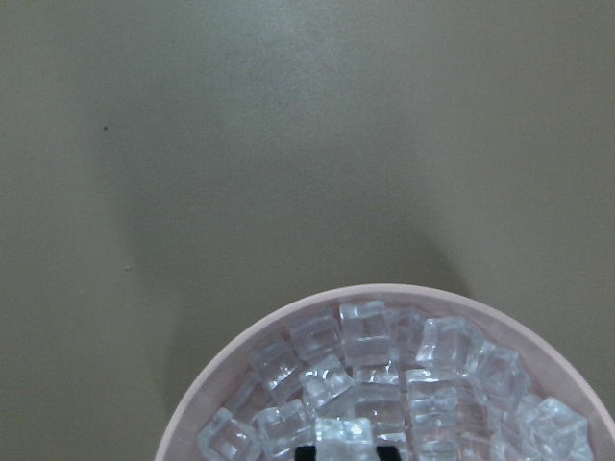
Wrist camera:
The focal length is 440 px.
**Say the depth of the spot at pixel (x=53, y=54).
a: 540 millimetres b: 952 millimetres c: 306 millimetres**
c: 306 millimetres

**what depth is the spot at pixel (x=302, y=41) at
a: 298 millimetres b: 500 millimetres c: 839 millimetres**
a: 298 millimetres

**distance from camera to the spot at pixel (x=500, y=91)?
a: 556 millimetres b: 150 millimetres c: 78 millimetres d: 289 millimetres**
d: 289 millimetres

**distance camera the spot at pixel (x=73, y=146)
a: 192 millimetres b: 300 millimetres**
b: 300 millimetres

**does the spot at pixel (x=49, y=38) sit further than 200 millimetres away from the lens
a: Yes b: No**
a: Yes

**Check whether the distance from the camera to the spot at pixel (x=30, y=108) exceeds 600 millimetres.
a: No b: Yes**
a: No

**how far is it the spot at pixel (x=73, y=146) to the spot at pixel (x=500, y=91)
a: 187 millimetres b: 286 millimetres c: 436 millimetres**
b: 286 millimetres

